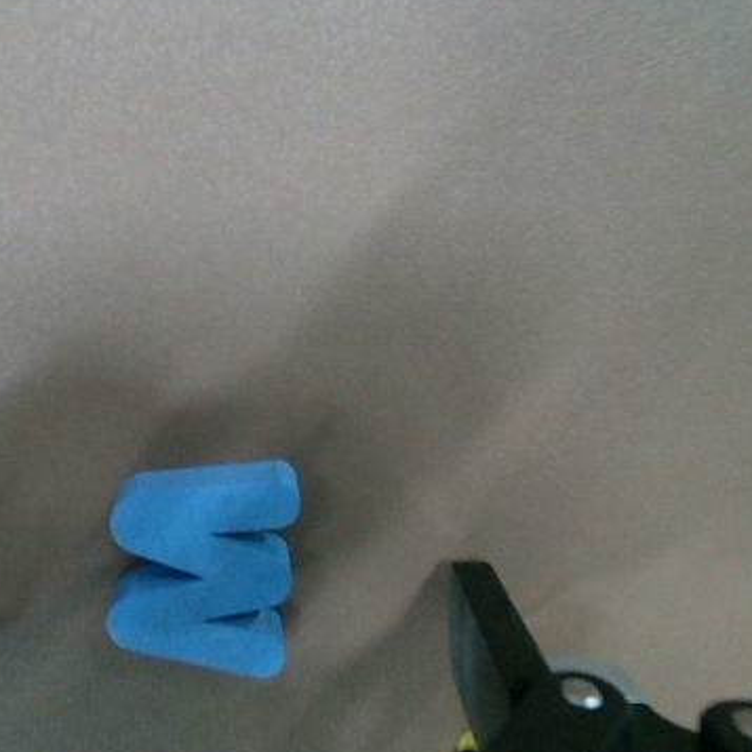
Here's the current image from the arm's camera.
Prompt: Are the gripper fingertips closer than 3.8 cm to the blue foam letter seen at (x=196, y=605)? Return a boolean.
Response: true

